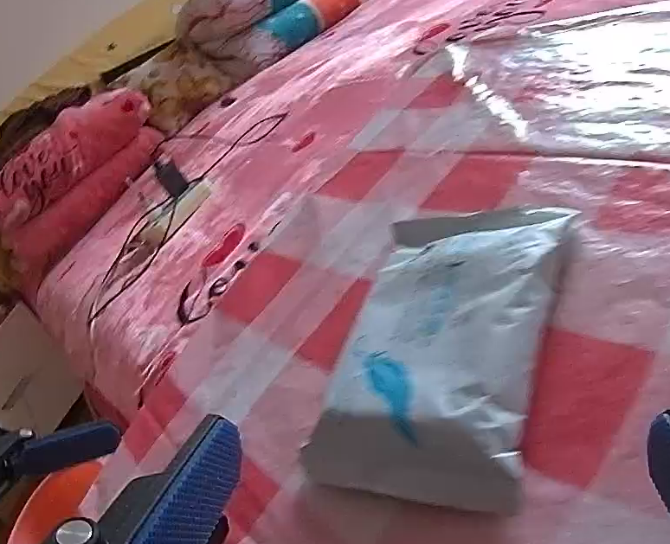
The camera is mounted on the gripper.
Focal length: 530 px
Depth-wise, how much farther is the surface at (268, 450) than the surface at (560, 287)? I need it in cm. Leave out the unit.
3.4
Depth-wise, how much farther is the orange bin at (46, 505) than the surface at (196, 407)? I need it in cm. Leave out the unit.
18.0
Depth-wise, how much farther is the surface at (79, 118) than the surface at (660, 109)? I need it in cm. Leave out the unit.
132.9
